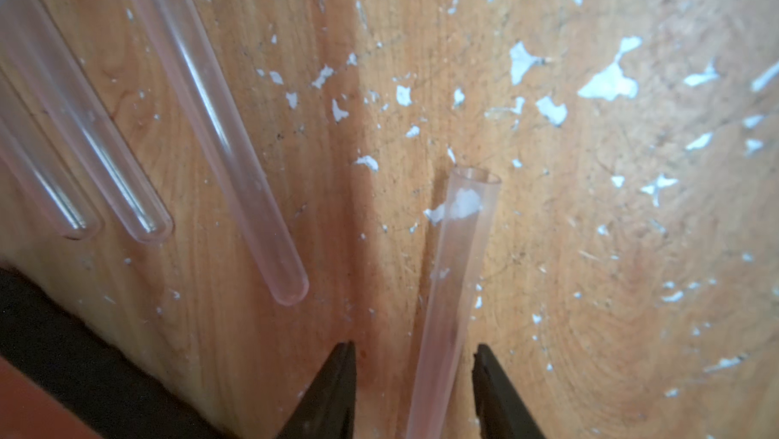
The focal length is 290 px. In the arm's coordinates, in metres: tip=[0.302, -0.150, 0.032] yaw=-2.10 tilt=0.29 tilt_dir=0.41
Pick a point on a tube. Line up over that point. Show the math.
Tube: at (449, 267)
Going straight down, the gripper lands at: (428, 320)
Gap right in the image ≈ 0.007 m
Gap up in the image ≈ 0.023 m
Image right, in the arm's axes = (cos(yaw), sin(yaw)) = (cos(-2.10), sin(-2.10)) = (-0.505, -0.863)
Image up, in the arm's axes = (-sin(yaw), cos(yaw)) = (0.863, -0.505)
Move = gap right × image right + gap up × image up = 0.007 × (-0.505, -0.863) + 0.023 × (0.863, -0.505) = (0.016, -0.018) m
New position = tip + move = (0.302, -0.150) + (0.016, -0.018) = (0.318, -0.168) m
Distance to move = √(0.016² + (-0.018)²) = 0.024 m
Lined up before moving (within 0.02 m)? 0.024 ≥ 0.02, so no
